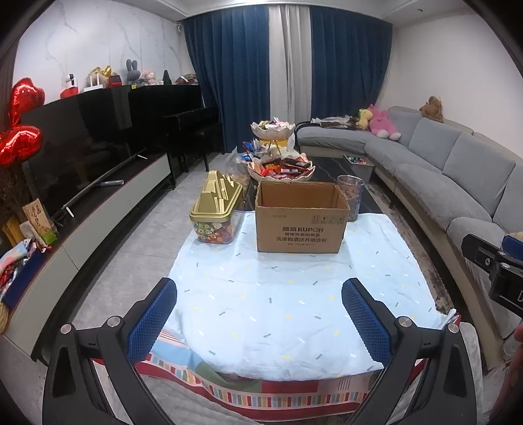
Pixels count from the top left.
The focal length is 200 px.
Could you tell me the width of the open cardboard box located at (301, 219)?
~232 mm

Who's closer to the camera, the light blue cloth located at (278, 294) or the gold lid located at (217, 212)?
The light blue cloth

